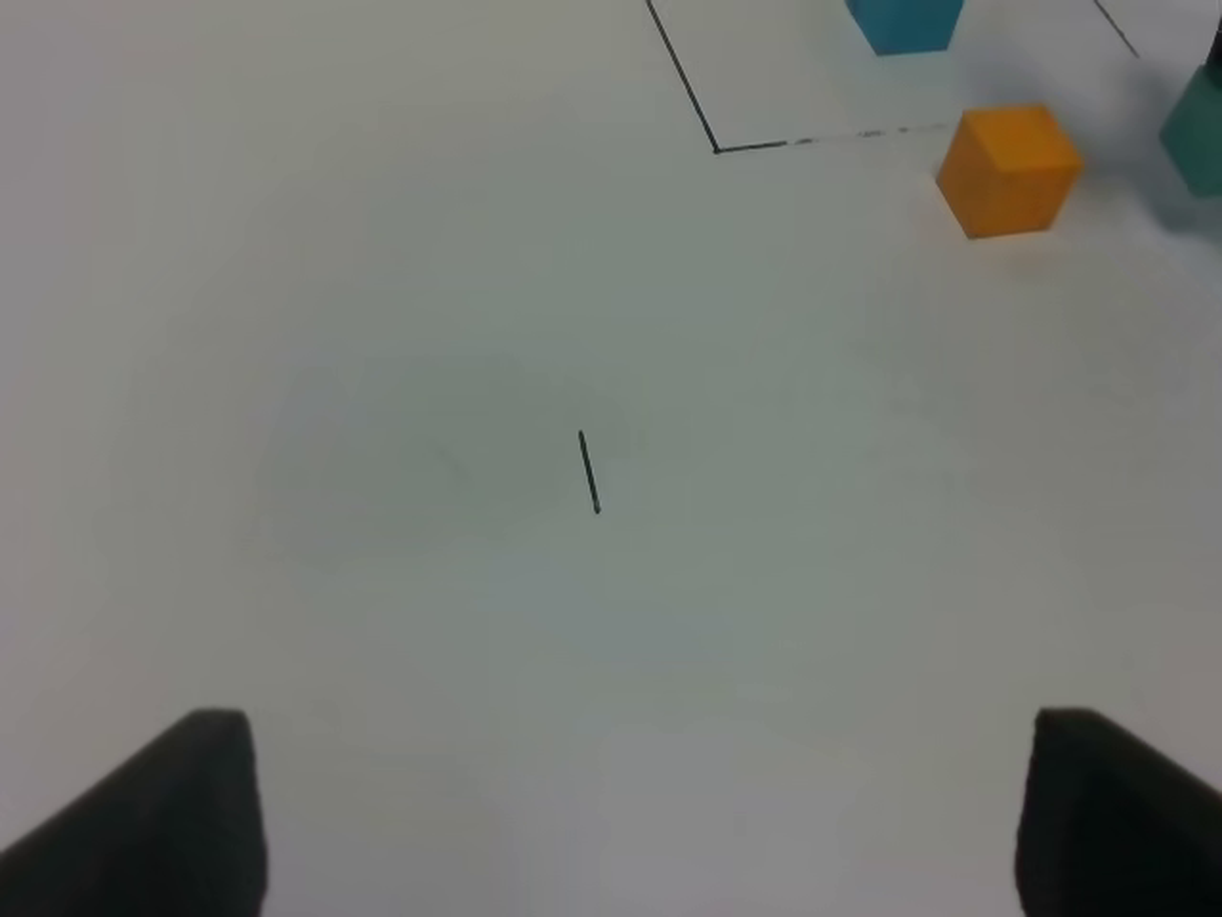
the orange block at (1012,167) width, estimated:
6.4 cm
closest to lens, the green block at (1190,134) or the blue block at (902,27):
the green block
